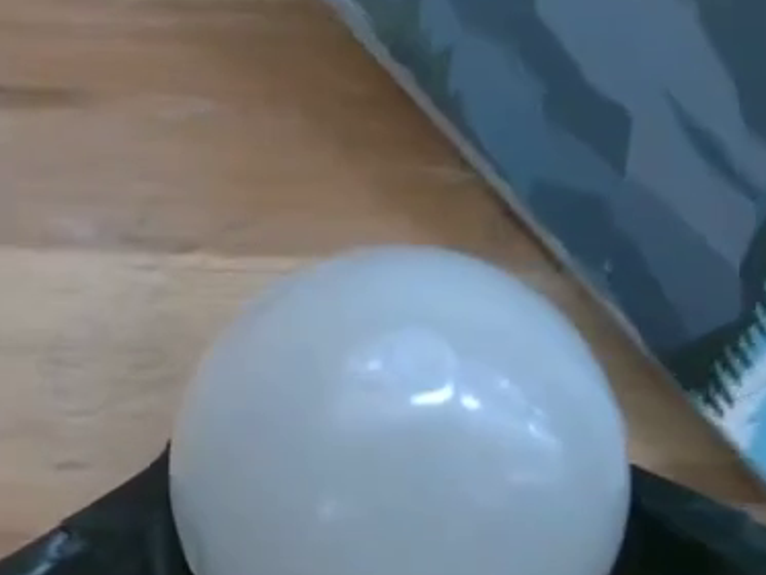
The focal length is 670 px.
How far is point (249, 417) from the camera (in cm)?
7.8
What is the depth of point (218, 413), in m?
0.08
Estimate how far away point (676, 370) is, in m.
0.11
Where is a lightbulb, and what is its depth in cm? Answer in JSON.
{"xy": [401, 487], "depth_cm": 7.2}
